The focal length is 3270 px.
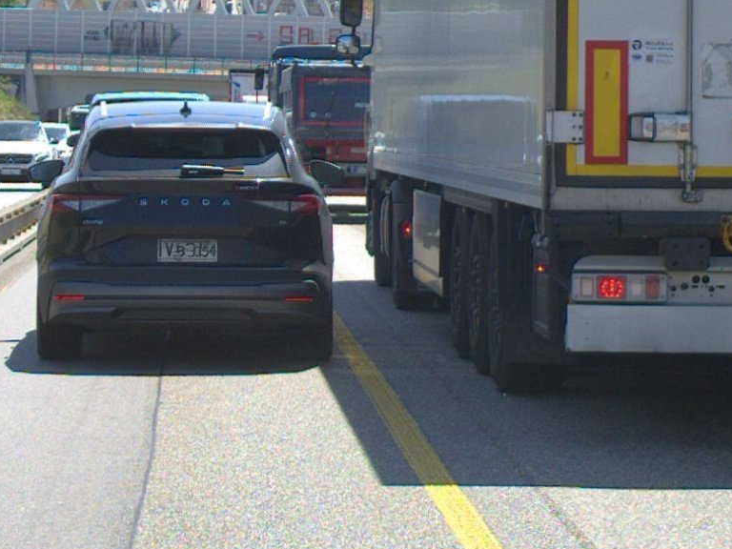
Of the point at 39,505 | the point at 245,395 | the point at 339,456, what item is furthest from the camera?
the point at 245,395

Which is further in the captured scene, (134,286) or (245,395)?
(134,286)

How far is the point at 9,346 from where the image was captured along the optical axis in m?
21.0

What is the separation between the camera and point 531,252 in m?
17.3

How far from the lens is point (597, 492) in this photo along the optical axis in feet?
43.6

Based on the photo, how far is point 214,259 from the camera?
18870mm

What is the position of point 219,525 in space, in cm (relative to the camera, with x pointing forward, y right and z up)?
(1207, -54, -92)

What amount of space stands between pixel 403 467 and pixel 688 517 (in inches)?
73.7

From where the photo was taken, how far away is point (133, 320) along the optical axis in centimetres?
1893

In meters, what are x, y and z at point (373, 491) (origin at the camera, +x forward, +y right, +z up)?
(13.17, 0.03, -0.87)

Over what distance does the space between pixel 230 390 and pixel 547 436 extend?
2977 millimetres

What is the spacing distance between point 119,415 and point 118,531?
13.9ft

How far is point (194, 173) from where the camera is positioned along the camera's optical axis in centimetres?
1892

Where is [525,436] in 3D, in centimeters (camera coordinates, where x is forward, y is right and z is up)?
(1526, 74, -75)

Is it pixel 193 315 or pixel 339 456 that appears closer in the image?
pixel 339 456

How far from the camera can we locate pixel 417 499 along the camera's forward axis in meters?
13.0

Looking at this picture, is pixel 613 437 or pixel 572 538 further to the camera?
pixel 613 437

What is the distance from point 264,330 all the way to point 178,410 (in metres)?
2.59

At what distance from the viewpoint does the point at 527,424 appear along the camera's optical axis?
16.1 m

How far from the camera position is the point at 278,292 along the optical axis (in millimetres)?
18843

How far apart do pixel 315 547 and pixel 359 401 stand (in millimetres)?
5819

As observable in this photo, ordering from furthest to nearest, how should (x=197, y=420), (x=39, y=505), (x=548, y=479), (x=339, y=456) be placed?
(x=197, y=420), (x=339, y=456), (x=548, y=479), (x=39, y=505)

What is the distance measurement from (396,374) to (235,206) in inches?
53.4
